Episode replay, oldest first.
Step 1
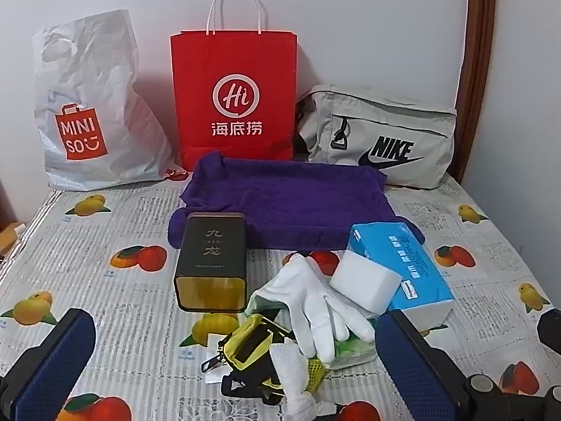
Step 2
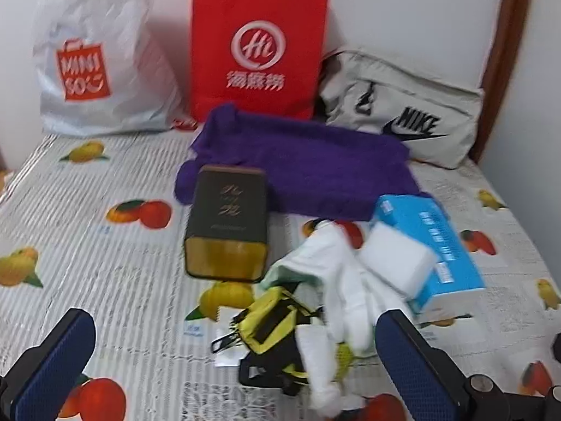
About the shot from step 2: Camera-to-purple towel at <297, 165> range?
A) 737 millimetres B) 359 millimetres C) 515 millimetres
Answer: C)
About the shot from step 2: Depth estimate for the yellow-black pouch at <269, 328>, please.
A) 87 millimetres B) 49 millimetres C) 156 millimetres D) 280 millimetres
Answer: D)
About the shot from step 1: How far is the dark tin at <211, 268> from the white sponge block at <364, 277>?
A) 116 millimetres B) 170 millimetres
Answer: B)
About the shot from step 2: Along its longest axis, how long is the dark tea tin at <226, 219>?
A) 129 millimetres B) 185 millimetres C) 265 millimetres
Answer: A)
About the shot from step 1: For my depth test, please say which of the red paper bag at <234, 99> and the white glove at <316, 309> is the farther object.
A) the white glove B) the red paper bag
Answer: B)
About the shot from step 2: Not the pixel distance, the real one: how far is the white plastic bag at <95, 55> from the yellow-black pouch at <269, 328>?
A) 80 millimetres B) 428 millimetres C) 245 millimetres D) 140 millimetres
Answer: B)
